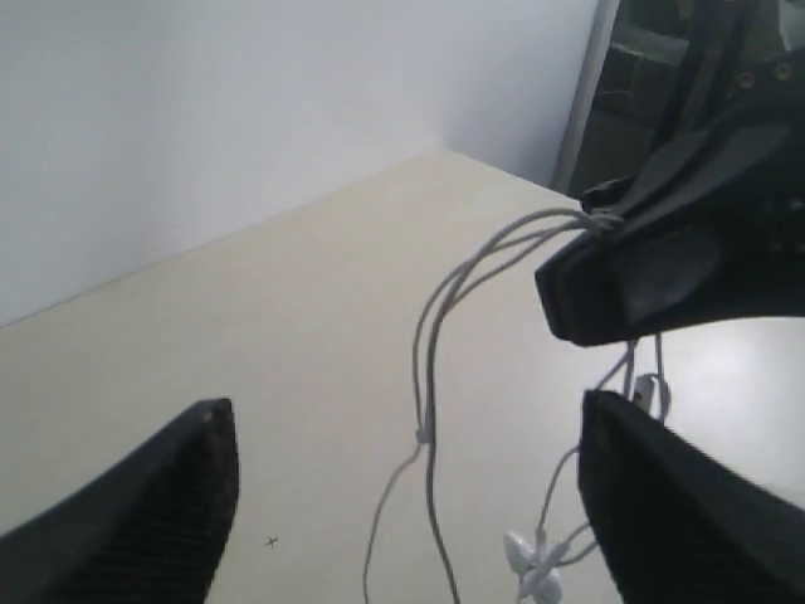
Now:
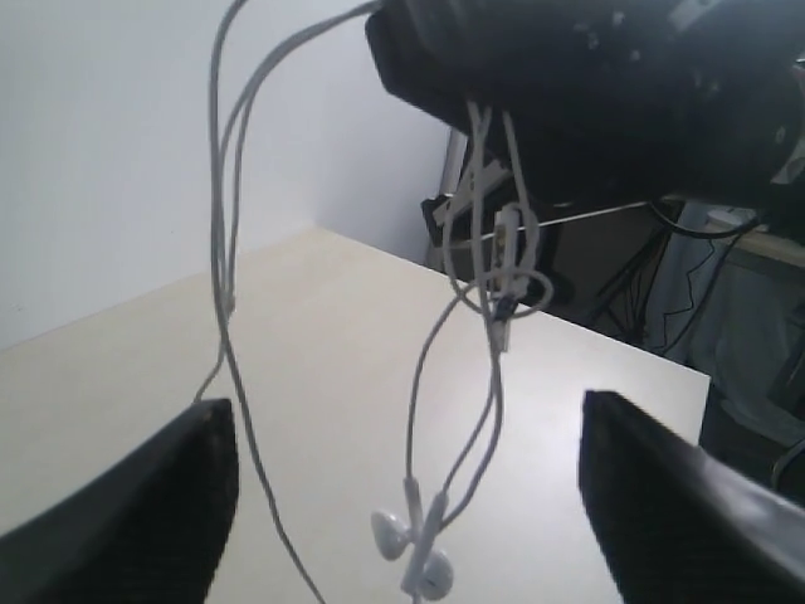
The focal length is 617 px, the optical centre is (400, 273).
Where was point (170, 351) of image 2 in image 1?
[305, 267]
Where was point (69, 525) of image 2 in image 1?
on the gripper
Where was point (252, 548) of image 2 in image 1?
[383, 453]
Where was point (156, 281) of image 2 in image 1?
[291, 200]
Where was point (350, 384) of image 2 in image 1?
[474, 307]
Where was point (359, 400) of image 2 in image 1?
[482, 324]
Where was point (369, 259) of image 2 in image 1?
[494, 181]
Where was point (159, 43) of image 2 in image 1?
out of view
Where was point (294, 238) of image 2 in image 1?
[419, 158]
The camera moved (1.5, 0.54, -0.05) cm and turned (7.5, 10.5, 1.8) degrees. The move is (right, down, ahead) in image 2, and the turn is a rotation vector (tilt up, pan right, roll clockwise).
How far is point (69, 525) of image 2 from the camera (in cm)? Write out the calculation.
Match in image 1: it moves with the camera, so can't triangulate
Estimated depth ≈ 7.5 cm
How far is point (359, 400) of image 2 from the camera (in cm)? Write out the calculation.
Match in image 1: (482, 324)
Lens distortion: small
Without the rotation = (482, 324) rotated by (-7.5, -10.5, -1.8) degrees = (372, 405)
Parallax in x = 372 − 359 = 13 px
Pixels from centre = 372 − 400 = -28 px
Depth = (focal length × move right − pixels from centre × move ahead) ÷ parallax = (617 × 1.5 − (-28) × (-0.05)) ÷ 13 = (925.5 − 1.4) ÷ 13 = 924.1 ÷ 13 = 71.1 cm
